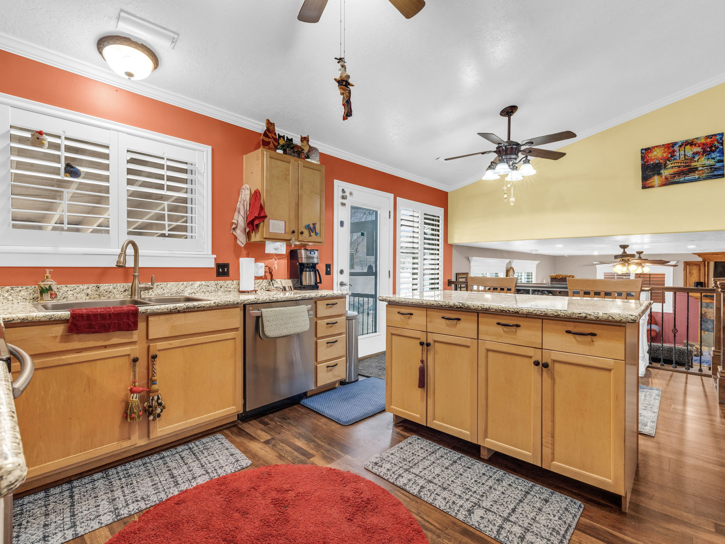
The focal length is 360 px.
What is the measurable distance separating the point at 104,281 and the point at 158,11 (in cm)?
179

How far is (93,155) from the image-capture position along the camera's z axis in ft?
8.44

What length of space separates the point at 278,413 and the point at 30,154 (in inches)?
95.4

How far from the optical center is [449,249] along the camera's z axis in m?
5.83

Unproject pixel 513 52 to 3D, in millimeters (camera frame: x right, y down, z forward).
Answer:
(1241, -1792, 2876)

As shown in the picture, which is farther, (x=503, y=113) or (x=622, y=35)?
(x=503, y=113)

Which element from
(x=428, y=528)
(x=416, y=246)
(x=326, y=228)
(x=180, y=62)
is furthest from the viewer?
(x=416, y=246)

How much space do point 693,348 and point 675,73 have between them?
6958 mm

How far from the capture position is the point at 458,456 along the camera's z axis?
7.09ft

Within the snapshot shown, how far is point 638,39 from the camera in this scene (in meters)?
2.93

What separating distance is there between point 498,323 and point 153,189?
2.72 meters

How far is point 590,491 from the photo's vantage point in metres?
1.81

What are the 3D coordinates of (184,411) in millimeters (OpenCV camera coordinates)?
(-1153, 908, 2359)

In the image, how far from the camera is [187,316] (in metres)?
2.35

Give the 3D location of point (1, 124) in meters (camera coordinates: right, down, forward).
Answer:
(-2.19, -0.90, 2.24)

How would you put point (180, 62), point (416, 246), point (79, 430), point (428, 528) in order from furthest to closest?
point (416, 246)
point (180, 62)
point (79, 430)
point (428, 528)

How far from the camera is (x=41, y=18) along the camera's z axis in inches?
84.2

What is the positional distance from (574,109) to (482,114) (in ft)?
3.58

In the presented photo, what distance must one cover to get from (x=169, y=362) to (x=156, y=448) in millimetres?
576

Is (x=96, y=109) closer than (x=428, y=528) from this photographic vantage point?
No

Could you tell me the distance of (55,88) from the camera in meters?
2.41

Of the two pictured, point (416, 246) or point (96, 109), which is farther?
point (416, 246)

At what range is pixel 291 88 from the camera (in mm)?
2977
